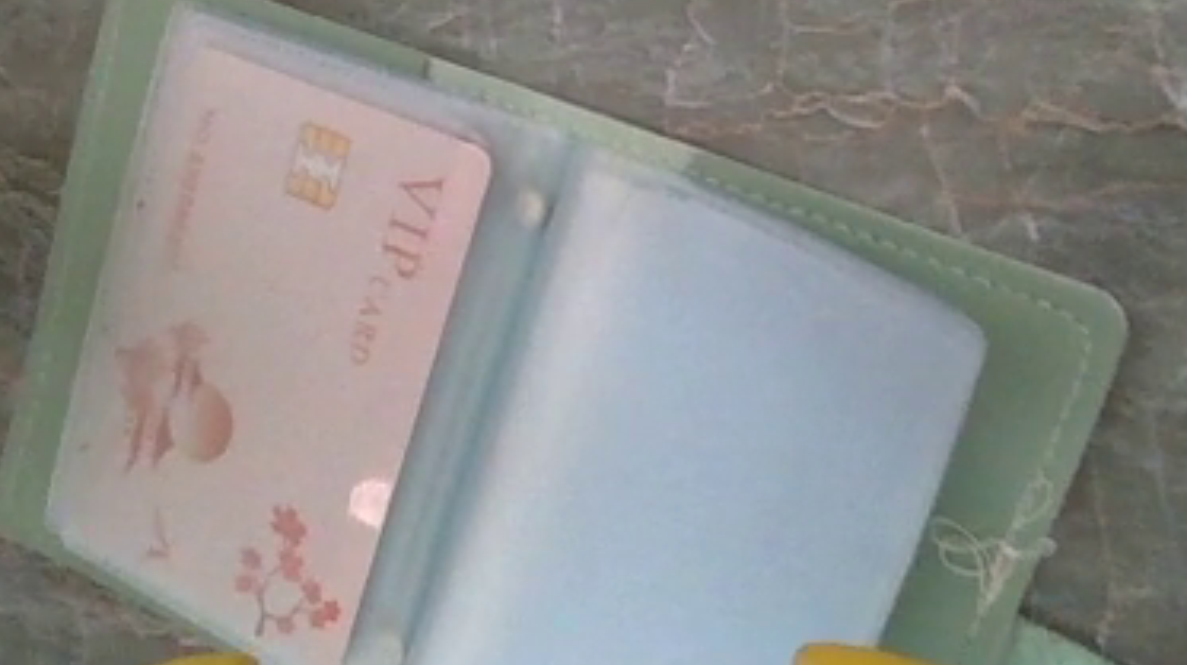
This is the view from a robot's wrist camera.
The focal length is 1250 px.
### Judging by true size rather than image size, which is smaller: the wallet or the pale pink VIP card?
the pale pink VIP card

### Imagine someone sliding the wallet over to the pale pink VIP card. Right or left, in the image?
left

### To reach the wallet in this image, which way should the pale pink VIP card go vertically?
down

